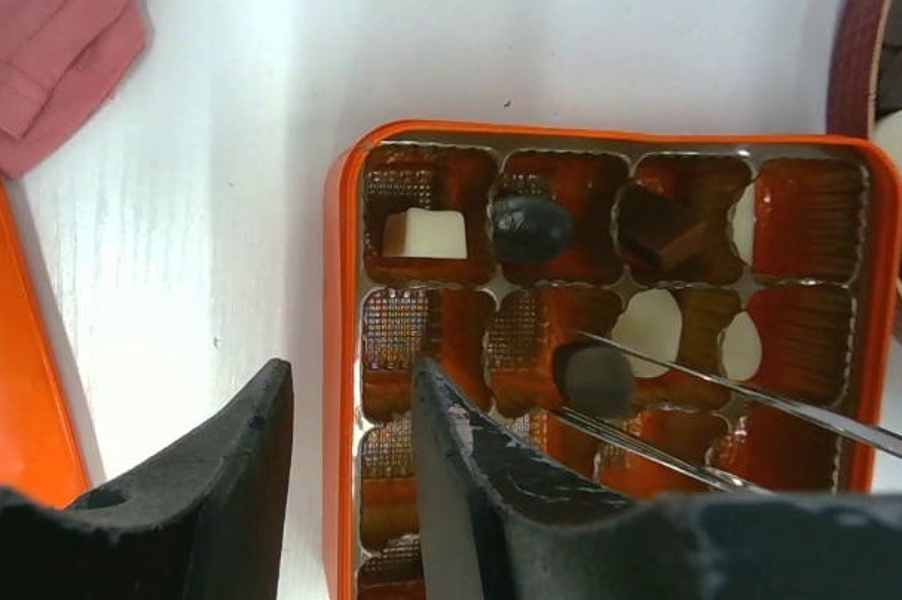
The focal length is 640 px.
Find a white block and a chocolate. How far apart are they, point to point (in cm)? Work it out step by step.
White block: at (425, 233), depth: about 20.4 cm
Chocolate: at (662, 226), depth: about 21.9 cm
Difference in the image plane: about 8.3 cm
Depth difference = 21.9 - 20.4 = 1.5 cm
Straight-line distance = sqrt(difference in the image plane^2 + depth difference^2) = sqrt(8.3^2 + 1.5^2) = 8.4 cm
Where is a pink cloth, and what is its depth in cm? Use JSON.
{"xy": [9, 21], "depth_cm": 19.1}
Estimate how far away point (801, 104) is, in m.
0.259
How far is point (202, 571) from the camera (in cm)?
6.0
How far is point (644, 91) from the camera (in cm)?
24.9
